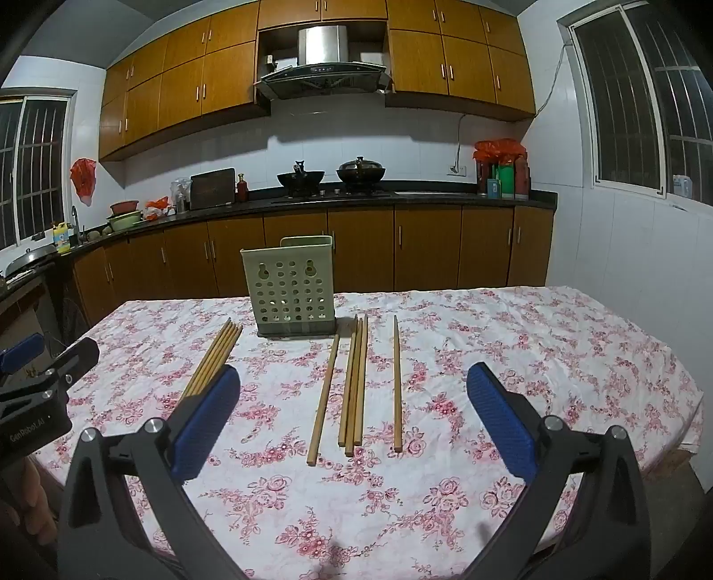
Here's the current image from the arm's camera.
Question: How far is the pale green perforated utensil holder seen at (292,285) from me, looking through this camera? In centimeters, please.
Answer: 39.3

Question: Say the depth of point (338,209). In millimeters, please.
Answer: 1496

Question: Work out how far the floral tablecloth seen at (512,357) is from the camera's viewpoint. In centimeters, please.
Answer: 33.6

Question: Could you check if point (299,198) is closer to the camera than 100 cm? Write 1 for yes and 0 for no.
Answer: 0

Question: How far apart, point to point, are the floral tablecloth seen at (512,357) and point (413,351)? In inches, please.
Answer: 5.8

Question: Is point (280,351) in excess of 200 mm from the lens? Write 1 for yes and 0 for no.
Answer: 1

